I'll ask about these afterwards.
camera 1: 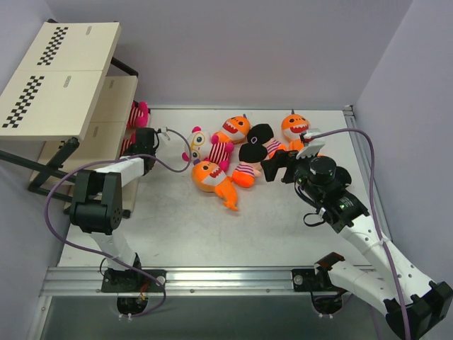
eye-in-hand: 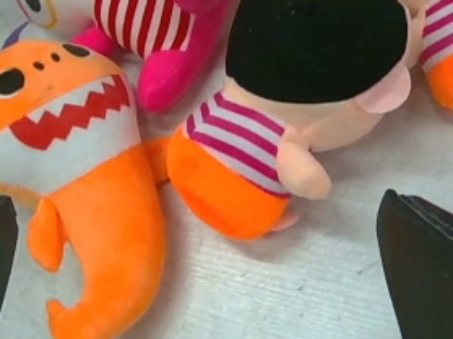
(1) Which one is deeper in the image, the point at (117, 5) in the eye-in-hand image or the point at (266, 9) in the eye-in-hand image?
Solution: point at (117, 5) in the eye-in-hand image
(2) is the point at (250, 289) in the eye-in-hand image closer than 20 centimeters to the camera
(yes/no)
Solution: no
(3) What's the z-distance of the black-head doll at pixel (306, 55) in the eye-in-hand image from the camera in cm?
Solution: 33.2
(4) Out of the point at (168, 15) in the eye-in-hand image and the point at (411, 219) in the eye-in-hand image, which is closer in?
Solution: point at (411, 219) in the eye-in-hand image
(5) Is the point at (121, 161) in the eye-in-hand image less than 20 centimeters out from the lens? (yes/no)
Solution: no
